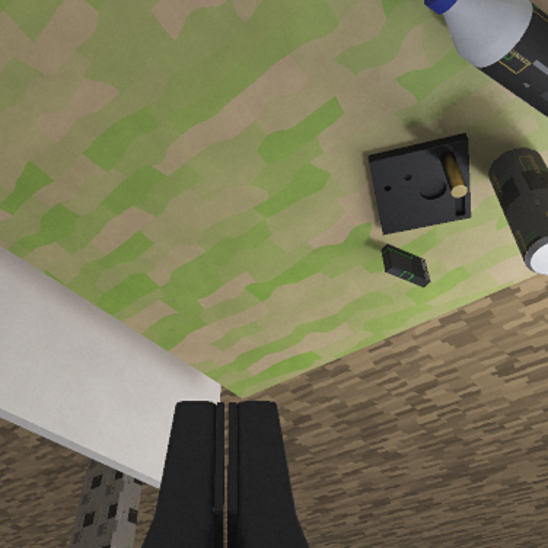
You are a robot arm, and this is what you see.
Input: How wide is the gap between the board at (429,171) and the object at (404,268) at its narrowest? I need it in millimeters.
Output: approx. 25 millimetres
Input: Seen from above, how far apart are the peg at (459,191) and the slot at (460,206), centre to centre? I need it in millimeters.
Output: approx. 72 millimetres
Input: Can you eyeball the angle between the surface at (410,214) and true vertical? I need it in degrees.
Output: approx. 90 degrees
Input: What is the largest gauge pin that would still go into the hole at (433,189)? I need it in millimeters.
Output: approx. 28 millimetres
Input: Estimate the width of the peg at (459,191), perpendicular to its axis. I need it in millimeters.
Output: approx. 15 millimetres
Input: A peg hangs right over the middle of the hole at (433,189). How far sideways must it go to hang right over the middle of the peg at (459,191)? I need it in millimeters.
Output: approx. 42 millimetres
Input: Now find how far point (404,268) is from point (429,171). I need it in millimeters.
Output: approx. 126 millimetres
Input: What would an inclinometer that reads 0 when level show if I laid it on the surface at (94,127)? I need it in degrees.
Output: approx. 0 degrees
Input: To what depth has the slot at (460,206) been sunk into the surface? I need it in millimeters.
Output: approx. 7 millimetres
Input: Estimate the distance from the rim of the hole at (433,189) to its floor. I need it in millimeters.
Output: approx. 5 millimetres
